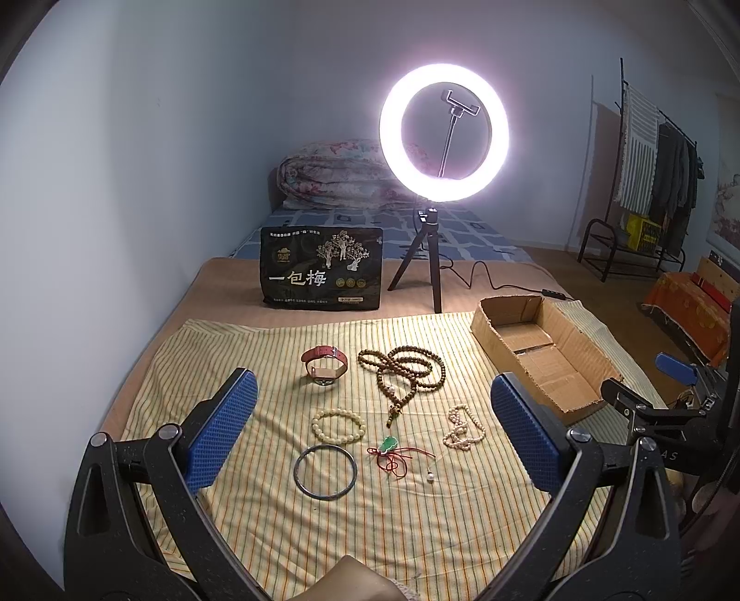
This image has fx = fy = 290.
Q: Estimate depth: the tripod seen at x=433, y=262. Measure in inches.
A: 21.5 inches
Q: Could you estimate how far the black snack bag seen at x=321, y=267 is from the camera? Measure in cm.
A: 53.6 centimeters
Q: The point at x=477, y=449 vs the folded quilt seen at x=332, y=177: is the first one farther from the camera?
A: No
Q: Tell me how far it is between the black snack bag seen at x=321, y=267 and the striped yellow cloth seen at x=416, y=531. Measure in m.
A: 0.457 meters
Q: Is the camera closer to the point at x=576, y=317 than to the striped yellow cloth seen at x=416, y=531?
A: No
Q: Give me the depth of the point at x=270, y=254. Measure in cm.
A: 51.2 centimeters
